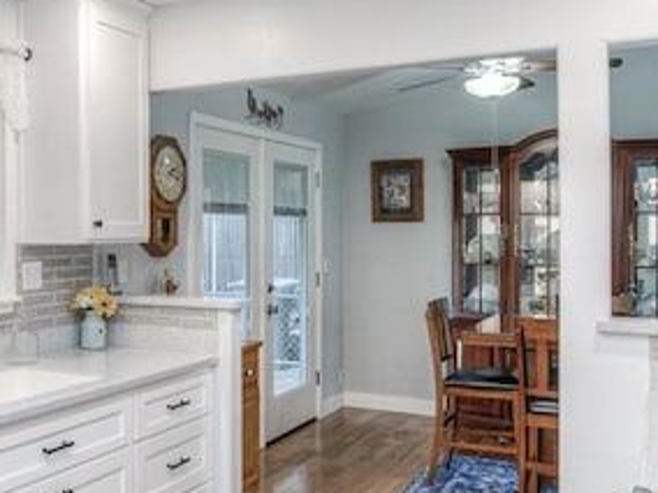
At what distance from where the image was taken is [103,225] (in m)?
3.23

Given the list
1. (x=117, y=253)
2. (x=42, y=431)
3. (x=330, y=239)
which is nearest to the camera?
(x=42, y=431)

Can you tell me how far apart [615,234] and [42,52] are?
359 centimetres

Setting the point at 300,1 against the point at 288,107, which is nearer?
the point at 300,1

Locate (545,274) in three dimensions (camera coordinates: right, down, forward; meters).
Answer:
(1.39, 0.19, 5.69)

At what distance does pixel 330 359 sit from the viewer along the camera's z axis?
20.6 ft

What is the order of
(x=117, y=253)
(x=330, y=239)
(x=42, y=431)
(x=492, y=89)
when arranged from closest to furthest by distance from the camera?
(x=42, y=431), (x=117, y=253), (x=492, y=89), (x=330, y=239)

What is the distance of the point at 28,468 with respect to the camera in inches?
90.6

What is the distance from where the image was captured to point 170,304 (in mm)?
3409

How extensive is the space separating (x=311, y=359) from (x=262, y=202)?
1336 millimetres

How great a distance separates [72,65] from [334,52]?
103 centimetres

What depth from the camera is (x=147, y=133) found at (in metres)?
3.53

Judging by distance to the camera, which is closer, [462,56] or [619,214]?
[462,56]

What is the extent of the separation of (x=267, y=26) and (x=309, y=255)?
2750 mm

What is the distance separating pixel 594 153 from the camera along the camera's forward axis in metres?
2.93

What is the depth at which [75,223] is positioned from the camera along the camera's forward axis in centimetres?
314

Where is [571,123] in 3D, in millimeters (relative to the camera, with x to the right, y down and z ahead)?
(802, -413, 2964)

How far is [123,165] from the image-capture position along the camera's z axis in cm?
336

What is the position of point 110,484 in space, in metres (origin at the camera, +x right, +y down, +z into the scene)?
(-0.74, 0.81, 2.66)

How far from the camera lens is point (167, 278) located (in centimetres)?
409

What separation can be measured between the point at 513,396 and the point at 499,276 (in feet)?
5.66

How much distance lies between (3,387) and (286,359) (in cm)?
311

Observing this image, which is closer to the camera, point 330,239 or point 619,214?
point 619,214
